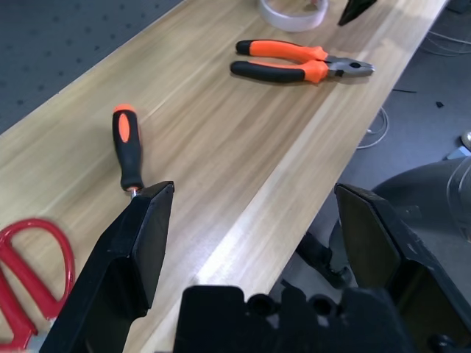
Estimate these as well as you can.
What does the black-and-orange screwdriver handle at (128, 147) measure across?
Approximately 2.2 cm.
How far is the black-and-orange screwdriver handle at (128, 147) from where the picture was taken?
The camera is 25.7 cm from the black-and-orange screwdriver handle at (128, 147).
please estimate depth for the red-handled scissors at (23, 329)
I'd say 20.2 cm.
